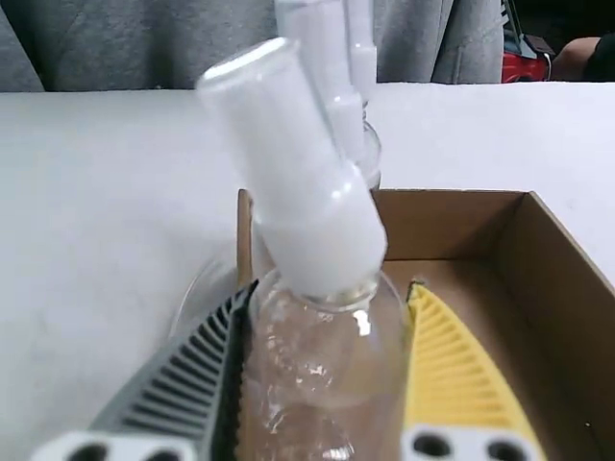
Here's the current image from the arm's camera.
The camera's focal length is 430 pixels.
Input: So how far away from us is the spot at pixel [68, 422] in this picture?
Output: 18.6 centimeters.
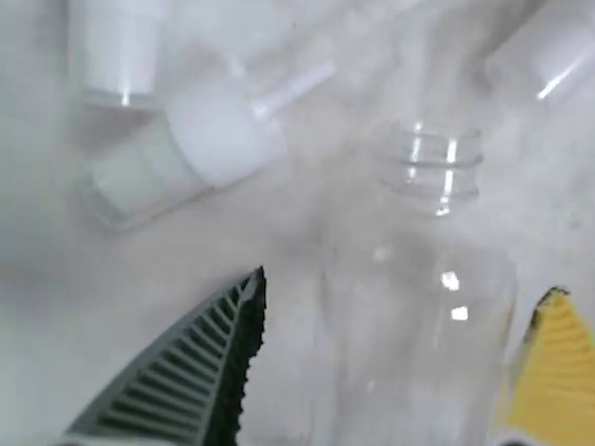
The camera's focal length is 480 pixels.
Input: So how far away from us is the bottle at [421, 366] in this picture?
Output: 14.0 centimeters.
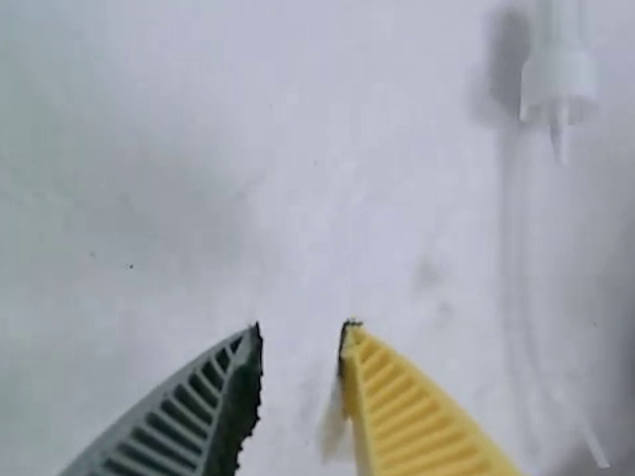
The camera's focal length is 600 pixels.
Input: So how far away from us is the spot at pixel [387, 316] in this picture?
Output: 19.7 centimeters.
